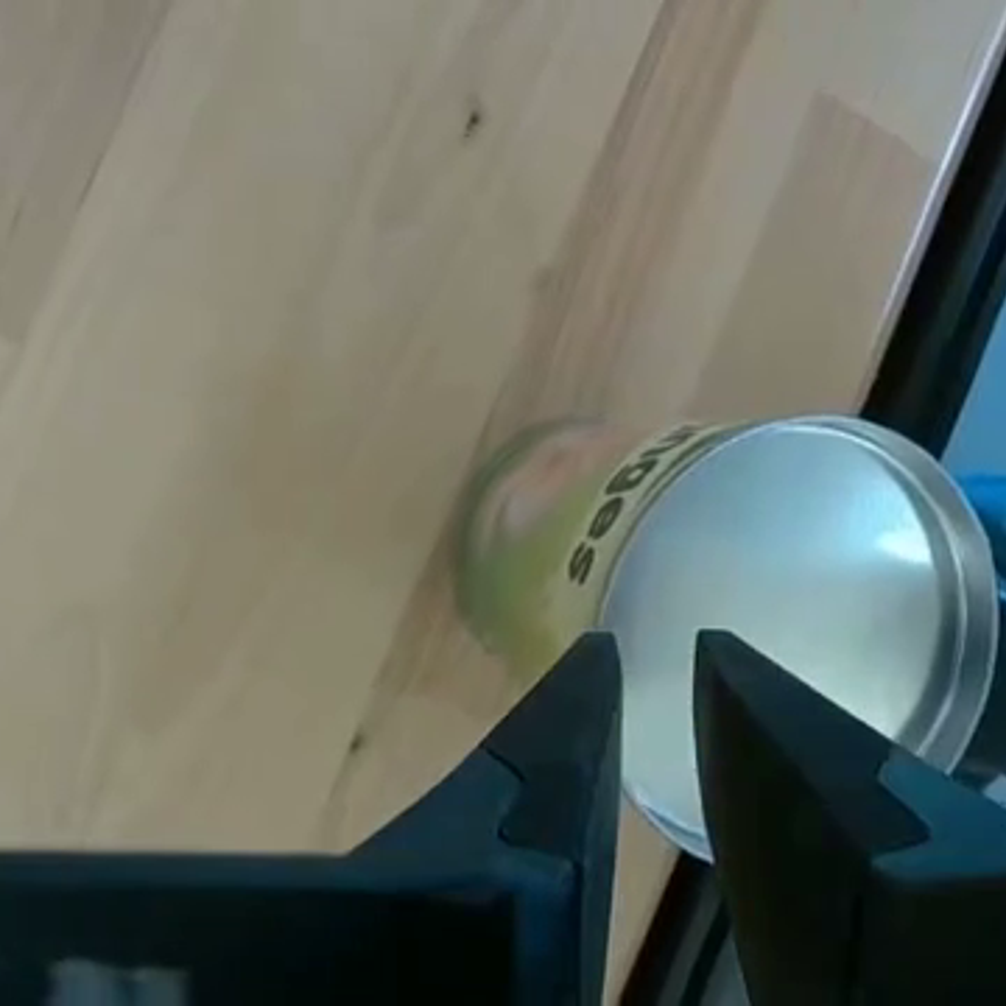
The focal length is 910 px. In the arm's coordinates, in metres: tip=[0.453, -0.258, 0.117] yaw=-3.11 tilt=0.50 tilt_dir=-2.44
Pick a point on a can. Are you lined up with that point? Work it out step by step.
Can: pixel (786, 532)
Where the gripper would land: (507, 613)
Offset right in the picture ≈ 0.030 m
Offset up in the picture ≈ 0.015 m
Picture right, in the arm's axes = (cos(yaw), sin(yaw)) = (cos(-3.11), sin(-3.11)) = (-1.000, -0.032)
Picture up, in the arm's axes = (-sin(yaw), cos(yaw)) = (0.032, -1.000)
Move = offset right * picture right + offset up * picture up = 0.030 * (-1.000, -0.032) + 0.015 * (0.032, -1.000) = (-0.030, -0.016) m
Target = tip + move = (0.453, -0.258) + (-0.030, -0.016) = (0.423, -0.274) m
Length of the move = sqrt((-0.030)^2 + (-0.016)^2) = 0.034 m
Lined up (within 0.02 m)? 0.034 >= 0.02, so no
